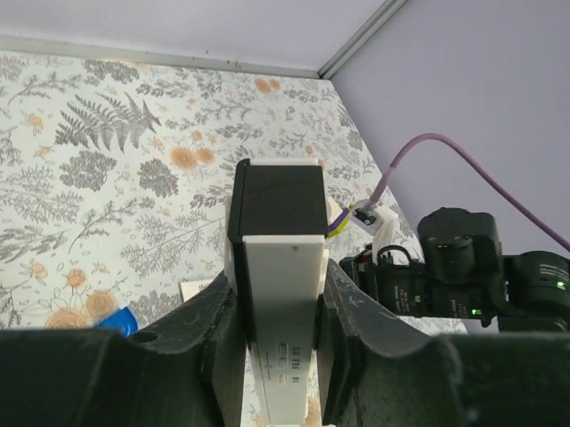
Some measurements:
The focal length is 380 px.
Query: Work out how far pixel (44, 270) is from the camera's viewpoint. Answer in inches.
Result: 16.3 in
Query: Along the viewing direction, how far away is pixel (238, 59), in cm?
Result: 79.2 cm
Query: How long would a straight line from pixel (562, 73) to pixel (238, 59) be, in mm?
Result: 607 mm
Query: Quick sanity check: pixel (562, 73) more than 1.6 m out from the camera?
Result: nope
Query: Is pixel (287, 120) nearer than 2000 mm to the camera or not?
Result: yep
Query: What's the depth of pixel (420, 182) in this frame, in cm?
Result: 88.6 cm
